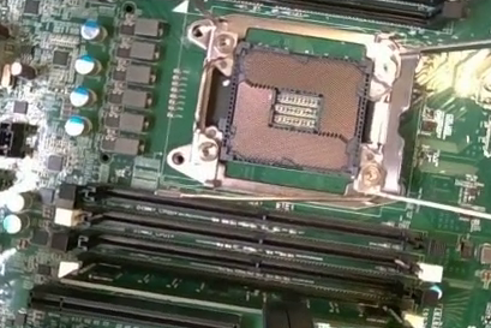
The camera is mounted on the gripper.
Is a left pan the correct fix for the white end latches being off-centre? no
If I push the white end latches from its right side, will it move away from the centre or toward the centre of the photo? toward the centre
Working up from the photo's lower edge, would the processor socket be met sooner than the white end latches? no
